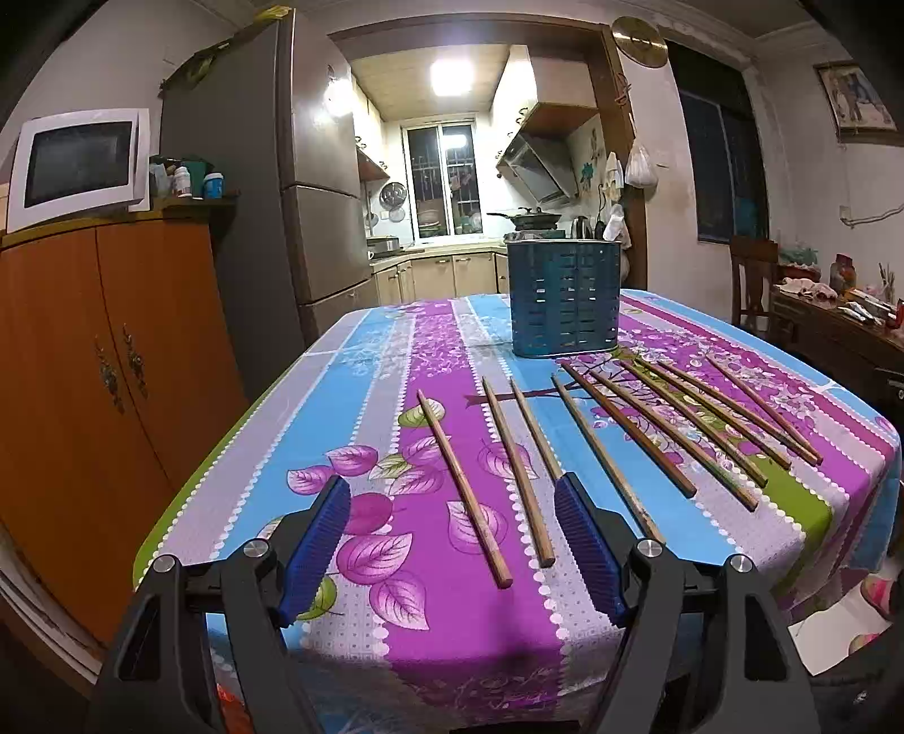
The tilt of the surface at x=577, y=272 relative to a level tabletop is 89 degrees.
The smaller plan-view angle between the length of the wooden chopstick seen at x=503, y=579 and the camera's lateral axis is 75 degrees.
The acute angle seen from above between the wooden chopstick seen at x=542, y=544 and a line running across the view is 86 degrees.
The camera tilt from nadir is 68 degrees.
